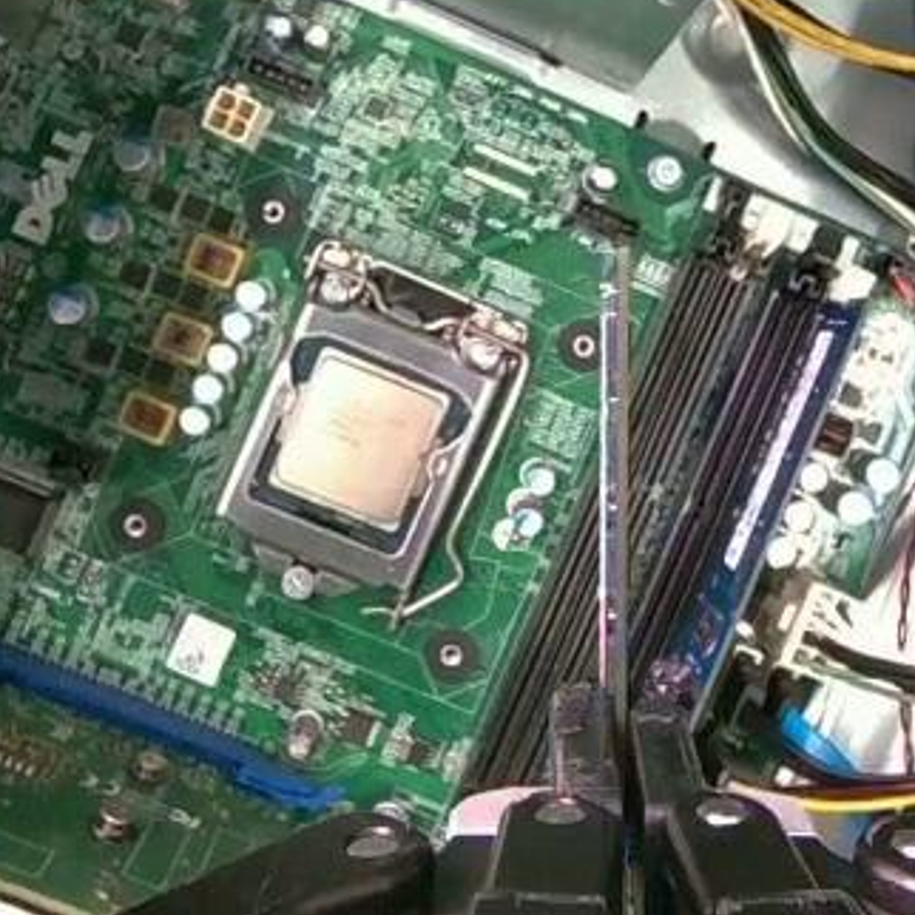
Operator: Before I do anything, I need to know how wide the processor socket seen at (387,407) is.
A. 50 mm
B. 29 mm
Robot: A
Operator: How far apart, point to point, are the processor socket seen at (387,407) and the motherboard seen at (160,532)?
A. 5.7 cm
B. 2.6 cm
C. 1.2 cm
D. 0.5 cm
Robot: A
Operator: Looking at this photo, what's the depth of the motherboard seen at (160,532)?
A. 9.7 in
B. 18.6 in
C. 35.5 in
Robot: A
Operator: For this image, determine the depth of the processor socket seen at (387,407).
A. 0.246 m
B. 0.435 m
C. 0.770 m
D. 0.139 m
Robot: A
